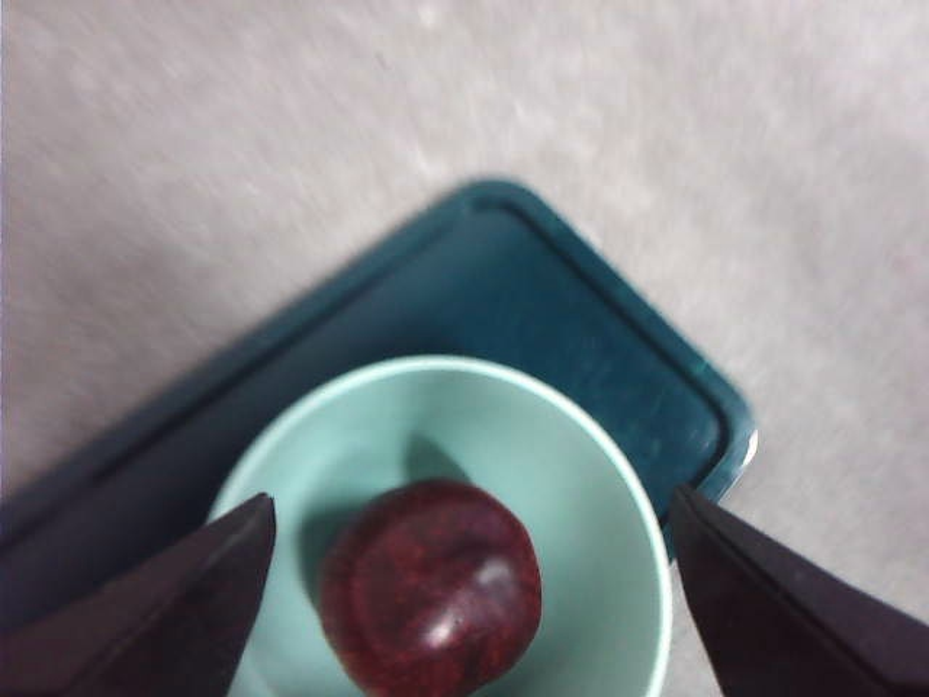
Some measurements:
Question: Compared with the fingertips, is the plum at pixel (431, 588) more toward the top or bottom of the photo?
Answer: The plum at pixel (431, 588) is closer to the bottom edge than the fingertips.

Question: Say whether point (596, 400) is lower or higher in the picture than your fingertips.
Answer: In the picture, point (596, 400) appears higher than the fingertips.

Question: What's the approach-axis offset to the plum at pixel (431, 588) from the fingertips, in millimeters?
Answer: About 31 mm along the axis.

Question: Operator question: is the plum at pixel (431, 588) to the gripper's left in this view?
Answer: yep

